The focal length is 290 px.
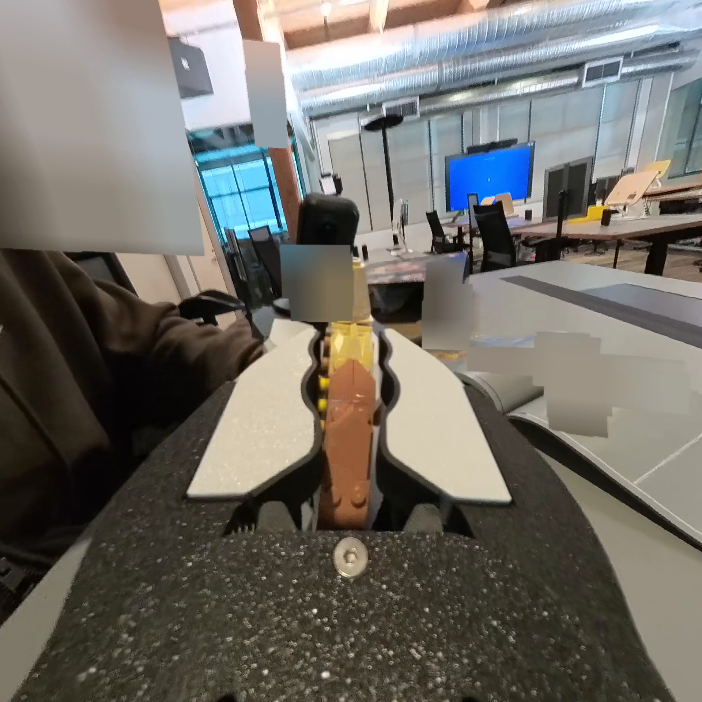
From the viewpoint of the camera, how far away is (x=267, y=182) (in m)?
4.990

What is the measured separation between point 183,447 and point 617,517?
0.735ft

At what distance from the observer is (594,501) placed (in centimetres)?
17.6

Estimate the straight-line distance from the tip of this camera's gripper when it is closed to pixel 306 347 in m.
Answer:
0.038

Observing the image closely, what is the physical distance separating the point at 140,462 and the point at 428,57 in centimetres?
535.0

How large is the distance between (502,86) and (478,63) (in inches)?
41.31

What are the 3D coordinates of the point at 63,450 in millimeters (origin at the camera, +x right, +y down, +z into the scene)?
(-219, 76, 224)

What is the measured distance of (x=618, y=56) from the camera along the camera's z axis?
4.611 m

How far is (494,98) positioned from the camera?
4909 millimetres

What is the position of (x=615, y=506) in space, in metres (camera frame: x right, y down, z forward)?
(0.154, 0.090, 0.171)

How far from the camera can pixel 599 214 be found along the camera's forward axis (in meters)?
2.511

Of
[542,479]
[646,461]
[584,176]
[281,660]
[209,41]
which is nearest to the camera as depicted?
[281,660]

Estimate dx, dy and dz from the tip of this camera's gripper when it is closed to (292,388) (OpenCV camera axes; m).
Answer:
(-0.018, 0.020, -0.052)

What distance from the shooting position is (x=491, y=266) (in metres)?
2.421

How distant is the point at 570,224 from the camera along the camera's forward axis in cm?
251.7

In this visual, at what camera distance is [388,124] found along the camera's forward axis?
117.43 inches

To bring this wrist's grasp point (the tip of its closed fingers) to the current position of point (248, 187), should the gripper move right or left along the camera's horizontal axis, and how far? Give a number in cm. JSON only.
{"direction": "left", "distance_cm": 173.8}

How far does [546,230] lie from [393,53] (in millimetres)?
3153

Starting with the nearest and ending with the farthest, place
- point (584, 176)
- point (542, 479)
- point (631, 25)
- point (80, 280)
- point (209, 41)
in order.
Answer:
point (542, 479) < point (80, 280) < point (584, 176) < point (209, 41) < point (631, 25)

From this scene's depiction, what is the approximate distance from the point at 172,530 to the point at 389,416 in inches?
2.14

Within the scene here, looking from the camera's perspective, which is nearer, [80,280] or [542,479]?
[542,479]

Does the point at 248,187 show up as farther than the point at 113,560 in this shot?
Yes

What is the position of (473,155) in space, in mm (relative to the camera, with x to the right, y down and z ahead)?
(2059, -3275, 4945)

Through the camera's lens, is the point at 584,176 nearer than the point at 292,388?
No

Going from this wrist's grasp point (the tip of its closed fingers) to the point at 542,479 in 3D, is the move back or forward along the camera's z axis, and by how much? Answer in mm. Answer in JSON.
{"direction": "back", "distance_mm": 77}

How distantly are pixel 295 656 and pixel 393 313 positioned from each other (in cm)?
54.6

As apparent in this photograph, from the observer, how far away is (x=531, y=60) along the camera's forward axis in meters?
4.066
